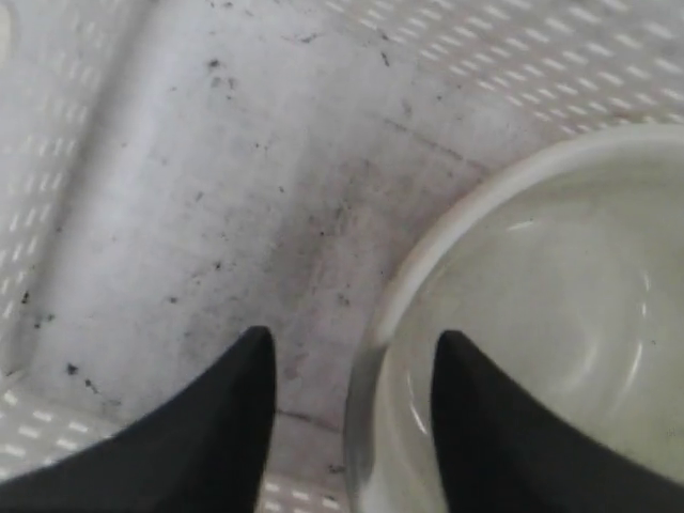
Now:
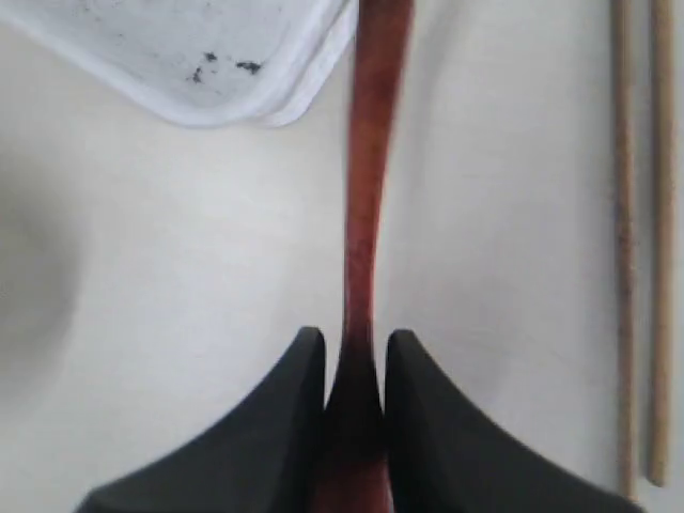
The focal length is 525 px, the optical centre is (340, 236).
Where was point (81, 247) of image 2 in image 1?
out of view
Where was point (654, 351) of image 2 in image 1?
out of view
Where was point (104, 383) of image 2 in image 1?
out of view
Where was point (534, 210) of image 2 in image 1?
out of view
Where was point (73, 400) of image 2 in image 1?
out of view
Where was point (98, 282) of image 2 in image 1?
out of view
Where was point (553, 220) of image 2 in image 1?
out of view
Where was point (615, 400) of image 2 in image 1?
out of view
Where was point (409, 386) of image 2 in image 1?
on the gripper
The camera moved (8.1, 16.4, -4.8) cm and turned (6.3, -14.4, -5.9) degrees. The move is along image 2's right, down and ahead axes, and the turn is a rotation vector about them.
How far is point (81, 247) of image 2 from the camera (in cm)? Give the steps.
In image 1: out of view, so can't triangulate
Depth by eye ≈ 20.9 cm
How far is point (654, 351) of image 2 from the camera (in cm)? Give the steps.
In image 1: out of view, so can't triangulate
Depth by eye ≈ 19.9 cm
